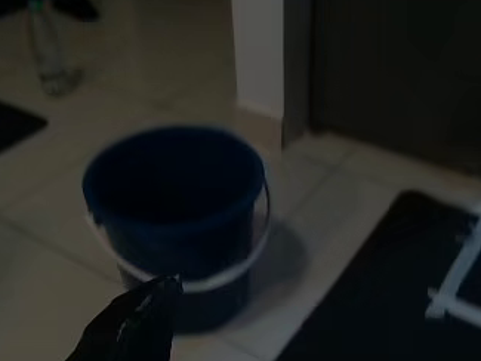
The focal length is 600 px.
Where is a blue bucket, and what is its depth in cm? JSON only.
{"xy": [176, 212], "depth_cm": 100.8}
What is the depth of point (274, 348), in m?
0.912
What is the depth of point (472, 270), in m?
1.032
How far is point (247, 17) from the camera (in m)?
1.175
